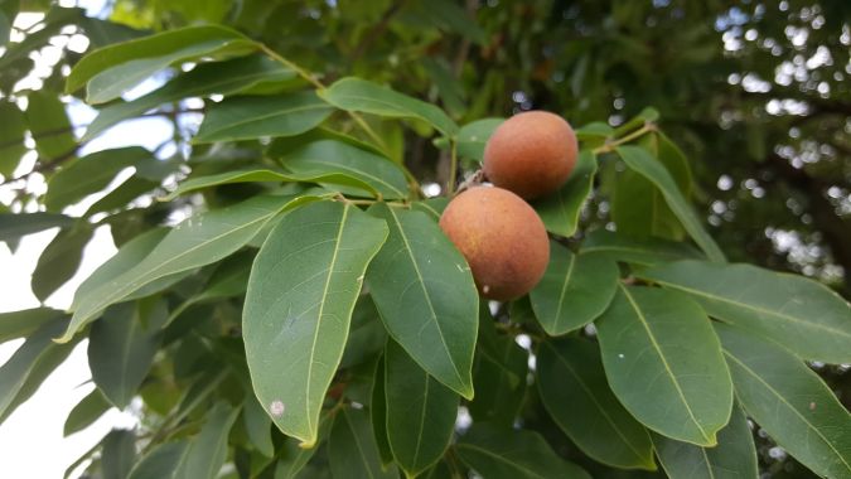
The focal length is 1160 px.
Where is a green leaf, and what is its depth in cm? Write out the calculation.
Pixel: (184, 251)
Opposite edges: (58, 339), (298, 198)
Span in the image = sqrt((298 - 58)^2 + (339 - 198)^2) = 278 px
Physical span ≈ 7.8 cm
Depth = focal length * physical span / span in the image = 1160 * 7.8 / 278 = 32.5 cm
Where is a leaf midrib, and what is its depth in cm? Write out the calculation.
Pixel: (319, 320)
Opposite edges: (309, 441), (344, 204)
Span in the image = sqrt((344 - 309)^2 + (441 - 204)^2) = 240 px
Physical span ≈ 6.2 cm
Depth = focal length * physical span / span in the image = 1160 * 6.2 / 240 = 30.0 cm
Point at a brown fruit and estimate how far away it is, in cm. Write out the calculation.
Pixel: (498, 241)
Opposite edges: (464, 192), (531, 288)
Span in the image = sqrt((531 - 464)^2 + (288 - 192)^2) = 117 px
Physical span ≈ 3.4 cm
Depth = focal length * physical span / span in the image = 1160 * 3.4 / 117 = 33.7 cm
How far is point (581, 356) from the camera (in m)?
0.390
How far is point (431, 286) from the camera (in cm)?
31.7
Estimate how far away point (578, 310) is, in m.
0.361
